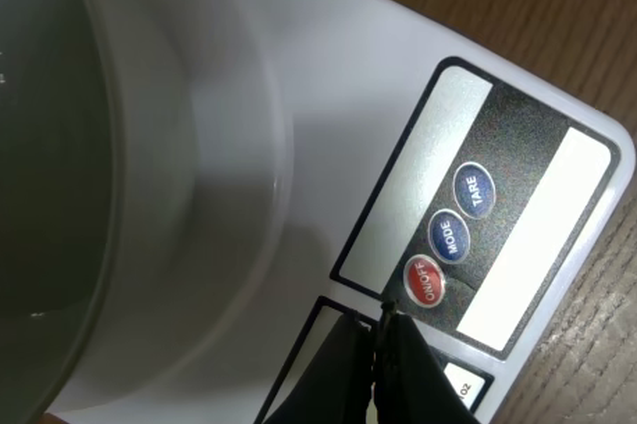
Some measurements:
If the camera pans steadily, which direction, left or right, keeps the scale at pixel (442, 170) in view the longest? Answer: Right
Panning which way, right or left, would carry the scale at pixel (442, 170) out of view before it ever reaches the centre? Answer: Left
